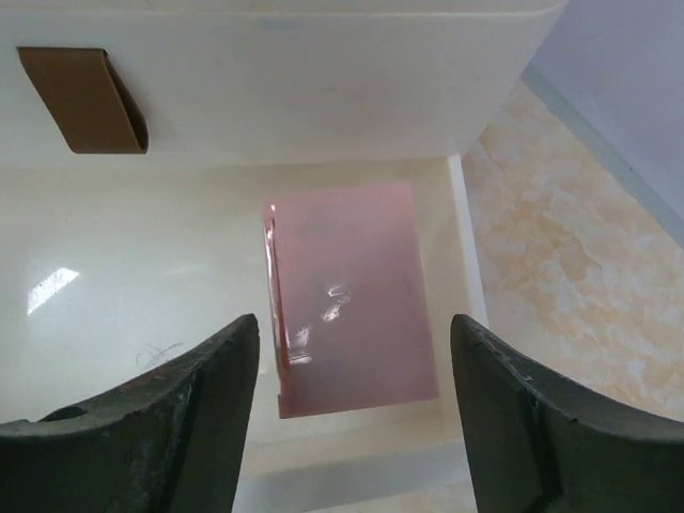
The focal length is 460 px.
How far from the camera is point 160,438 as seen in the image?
7.6 cm

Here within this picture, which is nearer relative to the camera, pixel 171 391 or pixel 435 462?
pixel 171 391

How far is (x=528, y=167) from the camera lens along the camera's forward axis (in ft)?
1.184

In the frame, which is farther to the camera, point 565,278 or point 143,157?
point 565,278

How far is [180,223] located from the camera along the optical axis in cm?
24.0

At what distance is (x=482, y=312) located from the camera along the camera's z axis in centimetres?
17.4

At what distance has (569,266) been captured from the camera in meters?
0.339

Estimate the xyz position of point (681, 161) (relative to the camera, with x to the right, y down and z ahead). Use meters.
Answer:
(0.273, -0.076, 0.354)

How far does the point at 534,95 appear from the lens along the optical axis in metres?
0.381

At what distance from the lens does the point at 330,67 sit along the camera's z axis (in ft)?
0.420

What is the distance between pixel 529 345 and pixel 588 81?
0.232 metres

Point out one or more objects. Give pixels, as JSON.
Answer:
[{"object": "pink compact", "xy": [351, 299]}]

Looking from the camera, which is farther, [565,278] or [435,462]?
[565,278]

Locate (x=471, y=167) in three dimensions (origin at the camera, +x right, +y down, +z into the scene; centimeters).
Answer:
(10.2, -7.0, 35.8)

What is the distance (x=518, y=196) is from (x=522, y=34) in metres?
0.251

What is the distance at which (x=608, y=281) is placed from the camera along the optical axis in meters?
0.338

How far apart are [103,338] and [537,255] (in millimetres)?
288

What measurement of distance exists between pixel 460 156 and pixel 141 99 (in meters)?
0.118
